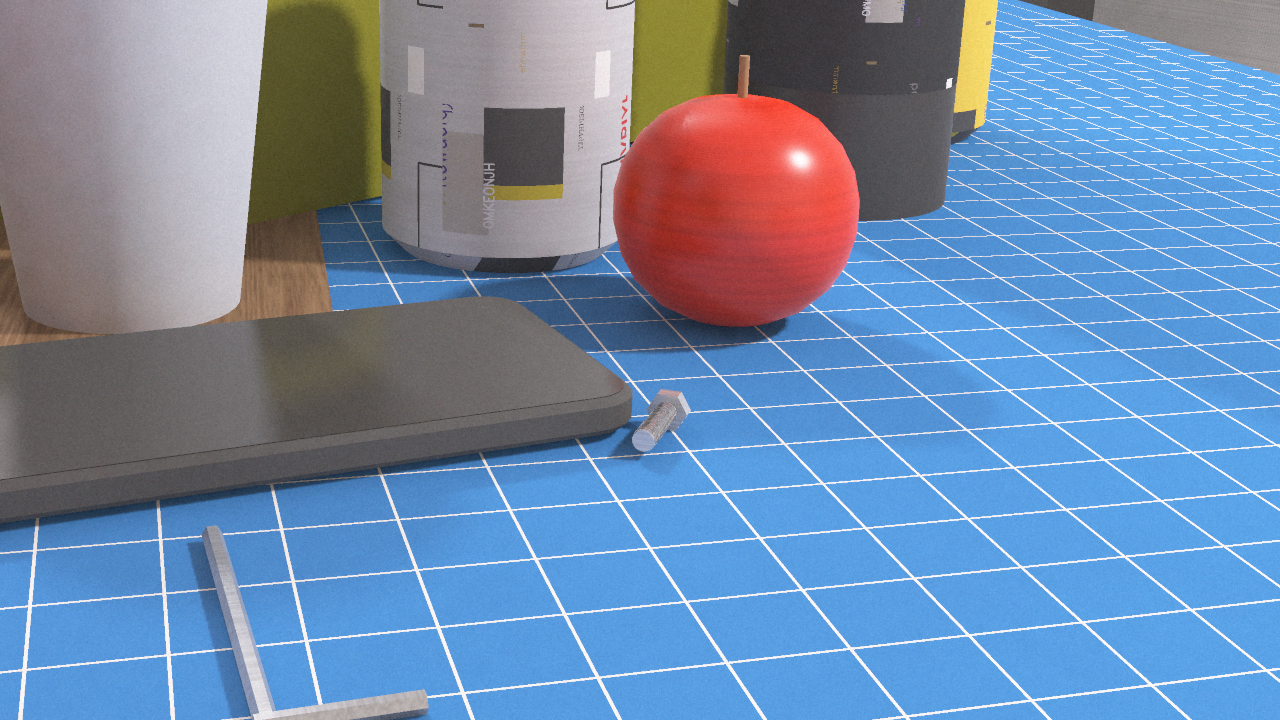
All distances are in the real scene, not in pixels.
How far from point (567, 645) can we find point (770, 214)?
0.155 m

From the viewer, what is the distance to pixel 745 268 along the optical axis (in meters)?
0.402

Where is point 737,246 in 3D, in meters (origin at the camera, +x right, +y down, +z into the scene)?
(0.023, -0.027, 0.400)

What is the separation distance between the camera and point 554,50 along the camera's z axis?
44.4cm

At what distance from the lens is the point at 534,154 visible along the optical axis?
45.2 centimetres

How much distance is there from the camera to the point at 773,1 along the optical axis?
0.524m

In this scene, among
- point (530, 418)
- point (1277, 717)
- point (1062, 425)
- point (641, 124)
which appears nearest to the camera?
point (1277, 717)

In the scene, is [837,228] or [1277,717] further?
[837,228]

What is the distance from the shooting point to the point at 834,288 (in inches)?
18.35

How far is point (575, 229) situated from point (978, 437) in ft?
0.471

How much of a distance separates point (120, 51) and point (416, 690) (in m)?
0.187

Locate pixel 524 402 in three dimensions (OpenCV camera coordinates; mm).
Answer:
(-24, 9, 347)

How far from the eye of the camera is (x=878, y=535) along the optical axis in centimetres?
31.7

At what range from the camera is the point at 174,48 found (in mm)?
378

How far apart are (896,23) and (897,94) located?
0.022 meters

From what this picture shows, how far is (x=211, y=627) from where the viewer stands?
0.274 m

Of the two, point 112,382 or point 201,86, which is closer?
point 112,382

